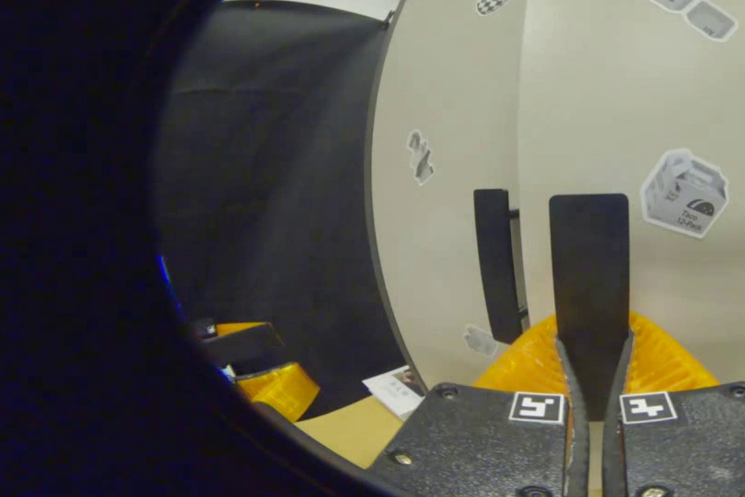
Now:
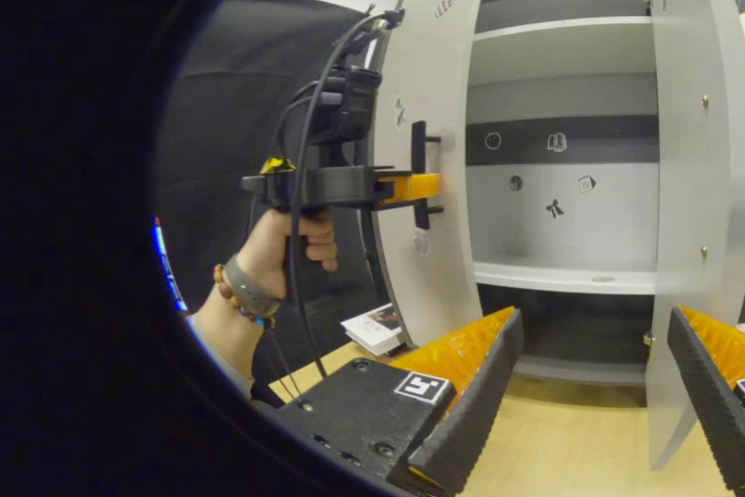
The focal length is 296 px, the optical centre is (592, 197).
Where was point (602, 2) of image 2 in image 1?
hidden
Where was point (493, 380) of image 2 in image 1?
on the gripper
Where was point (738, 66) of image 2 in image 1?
moved
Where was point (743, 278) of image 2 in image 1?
moved
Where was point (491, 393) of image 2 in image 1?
on the gripper
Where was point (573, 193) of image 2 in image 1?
hidden
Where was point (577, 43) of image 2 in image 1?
hidden
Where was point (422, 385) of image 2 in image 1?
on the gripper
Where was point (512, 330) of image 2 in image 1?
moved
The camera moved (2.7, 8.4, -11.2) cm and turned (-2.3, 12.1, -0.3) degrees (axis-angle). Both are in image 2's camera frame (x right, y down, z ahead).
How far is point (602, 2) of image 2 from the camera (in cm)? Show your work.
Same point in image 1: hidden, so can't triangulate
Depth ~ 49.2 cm
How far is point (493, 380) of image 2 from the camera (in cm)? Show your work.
Same point in image 1: it moves with the camera, so can't triangulate
Depth ~ 9.0 cm
